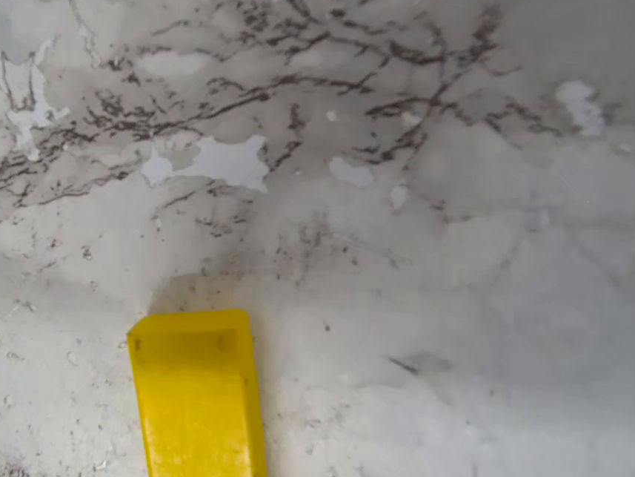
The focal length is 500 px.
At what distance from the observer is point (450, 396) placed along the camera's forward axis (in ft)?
0.44

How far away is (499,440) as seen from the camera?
0.14 metres

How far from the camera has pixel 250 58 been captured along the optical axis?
0.399 ft

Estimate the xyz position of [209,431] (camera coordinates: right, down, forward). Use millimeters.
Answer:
(-27, 45, 121)

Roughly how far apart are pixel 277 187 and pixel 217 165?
0.053 ft

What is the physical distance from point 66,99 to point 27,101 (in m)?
0.01

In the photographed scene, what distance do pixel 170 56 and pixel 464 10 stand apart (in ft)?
0.22

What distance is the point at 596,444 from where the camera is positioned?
0.14 meters

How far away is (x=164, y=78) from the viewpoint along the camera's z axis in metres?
0.12

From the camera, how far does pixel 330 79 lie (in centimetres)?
12.2

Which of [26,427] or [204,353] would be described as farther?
[26,427]

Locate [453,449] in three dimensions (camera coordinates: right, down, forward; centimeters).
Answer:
(3.1, 4.9, 13.6)

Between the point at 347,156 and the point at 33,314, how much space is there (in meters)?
0.10

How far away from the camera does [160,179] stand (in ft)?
0.41

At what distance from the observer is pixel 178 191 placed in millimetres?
126

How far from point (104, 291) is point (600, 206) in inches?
4.69

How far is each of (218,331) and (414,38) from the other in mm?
76

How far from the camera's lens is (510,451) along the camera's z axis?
0.445 ft

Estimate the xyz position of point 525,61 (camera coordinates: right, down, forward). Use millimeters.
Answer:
(41, -35, 122)
